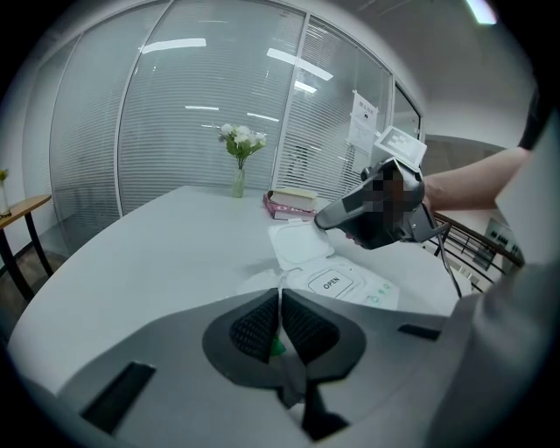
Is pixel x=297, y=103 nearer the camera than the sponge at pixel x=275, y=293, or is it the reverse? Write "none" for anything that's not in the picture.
none
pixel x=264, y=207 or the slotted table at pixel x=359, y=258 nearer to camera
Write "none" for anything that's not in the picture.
none
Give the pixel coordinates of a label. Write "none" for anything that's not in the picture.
x=332, y=283
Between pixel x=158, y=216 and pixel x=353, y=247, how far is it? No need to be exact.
51 centimeters
